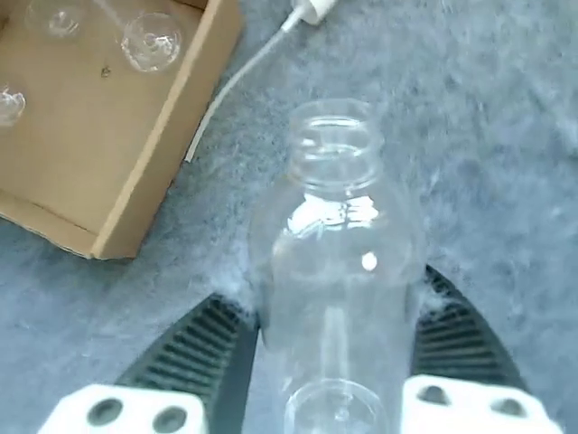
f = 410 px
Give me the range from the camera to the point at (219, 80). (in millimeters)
around 238 mm
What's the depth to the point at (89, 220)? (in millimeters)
around 237 mm
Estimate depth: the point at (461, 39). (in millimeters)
around 226 mm
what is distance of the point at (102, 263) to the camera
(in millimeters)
around 235 mm
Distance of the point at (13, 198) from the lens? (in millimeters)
around 233 mm
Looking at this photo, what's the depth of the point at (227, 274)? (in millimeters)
around 227 mm
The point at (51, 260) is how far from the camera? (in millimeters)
around 239 mm
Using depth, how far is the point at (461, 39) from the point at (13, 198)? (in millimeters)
around 268 mm
